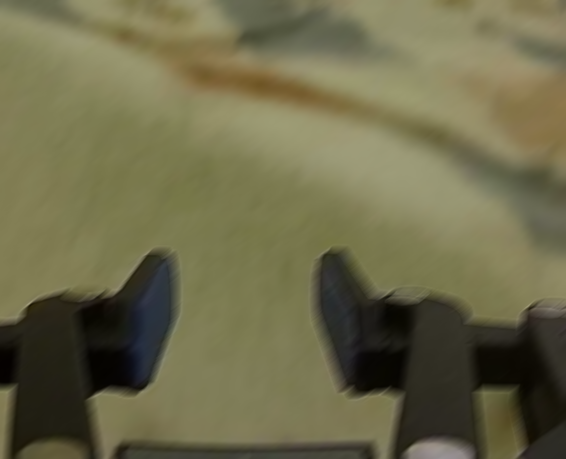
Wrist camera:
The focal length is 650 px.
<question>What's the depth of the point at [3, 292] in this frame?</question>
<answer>22.7 cm</answer>
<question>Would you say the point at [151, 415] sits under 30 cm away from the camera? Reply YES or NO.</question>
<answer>YES</answer>
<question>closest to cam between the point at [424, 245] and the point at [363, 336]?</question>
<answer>the point at [363, 336]</answer>
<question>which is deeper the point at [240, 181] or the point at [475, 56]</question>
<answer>the point at [475, 56]</answer>
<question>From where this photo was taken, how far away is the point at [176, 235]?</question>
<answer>27.1 cm</answer>
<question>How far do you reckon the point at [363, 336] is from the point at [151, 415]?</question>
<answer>12.6 cm</answer>
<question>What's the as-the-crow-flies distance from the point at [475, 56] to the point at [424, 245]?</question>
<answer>32.7 cm</answer>
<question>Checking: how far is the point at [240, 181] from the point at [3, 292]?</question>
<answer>12.6 cm</answer>
